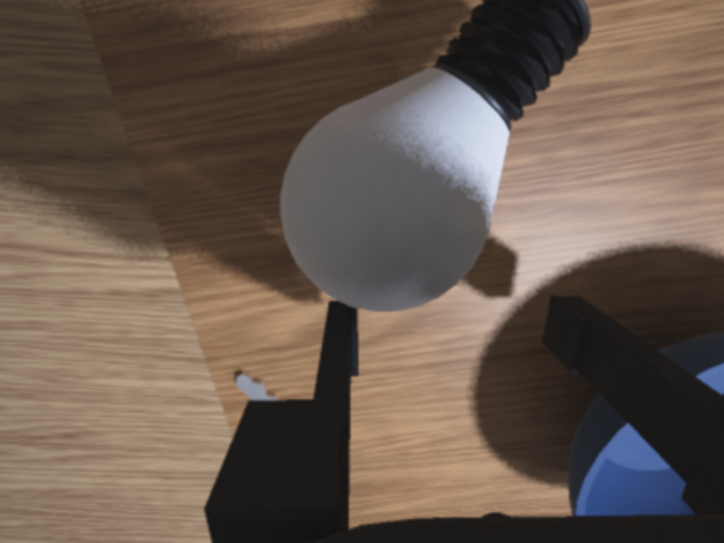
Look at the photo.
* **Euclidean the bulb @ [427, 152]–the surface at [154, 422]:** 17 cm.
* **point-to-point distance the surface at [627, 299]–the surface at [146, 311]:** 19 cm.
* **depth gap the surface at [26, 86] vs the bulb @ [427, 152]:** 4 cm.
